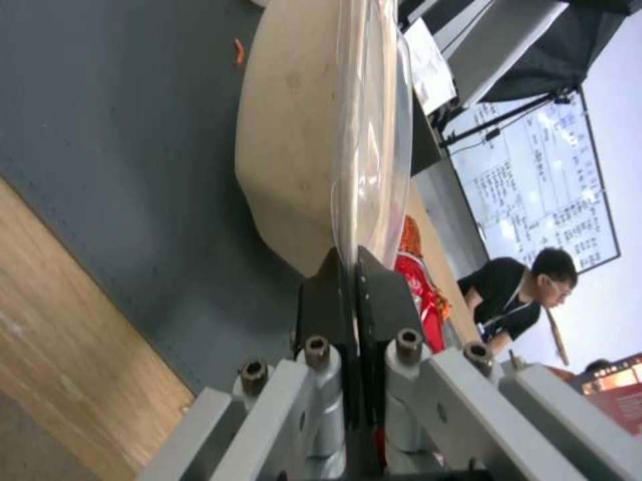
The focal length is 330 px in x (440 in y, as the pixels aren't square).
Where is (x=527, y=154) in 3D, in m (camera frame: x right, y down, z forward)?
(1.544, -0.493, 2.392)

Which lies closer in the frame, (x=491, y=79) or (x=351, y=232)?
(x=351, y=232)

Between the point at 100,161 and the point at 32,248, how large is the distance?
3.5cm

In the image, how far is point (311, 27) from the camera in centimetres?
14.2

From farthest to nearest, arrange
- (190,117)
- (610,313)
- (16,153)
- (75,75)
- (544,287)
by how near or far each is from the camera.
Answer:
(610,313) → (544,287) → (190,117) → (75,75) → (16,153)

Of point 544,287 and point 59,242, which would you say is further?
point 544,287

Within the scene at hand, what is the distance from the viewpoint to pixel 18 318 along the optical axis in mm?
86

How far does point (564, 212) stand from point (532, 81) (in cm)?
181.7

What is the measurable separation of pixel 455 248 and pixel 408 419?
10.527 feet

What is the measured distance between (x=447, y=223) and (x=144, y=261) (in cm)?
310.3

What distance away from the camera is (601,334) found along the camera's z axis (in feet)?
9.453

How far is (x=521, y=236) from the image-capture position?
2.660 meters

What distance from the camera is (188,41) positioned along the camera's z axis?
0.609 ft

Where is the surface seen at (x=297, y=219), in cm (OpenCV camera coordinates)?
(-1.1, -0.8, 15.5)

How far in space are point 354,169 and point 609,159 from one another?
3083 millimetres

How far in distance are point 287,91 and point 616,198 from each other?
322.6 cm

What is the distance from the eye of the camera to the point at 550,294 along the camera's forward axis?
1.923m

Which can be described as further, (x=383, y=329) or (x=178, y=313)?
(x=178, y=313)

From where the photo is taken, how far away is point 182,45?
18.0 cm

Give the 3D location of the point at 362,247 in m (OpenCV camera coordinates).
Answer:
(0.018, 0.001, 0.139)

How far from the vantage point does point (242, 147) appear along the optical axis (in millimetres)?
162

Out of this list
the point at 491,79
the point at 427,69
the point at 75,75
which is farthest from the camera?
the point at 491,79

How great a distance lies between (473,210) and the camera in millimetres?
2643
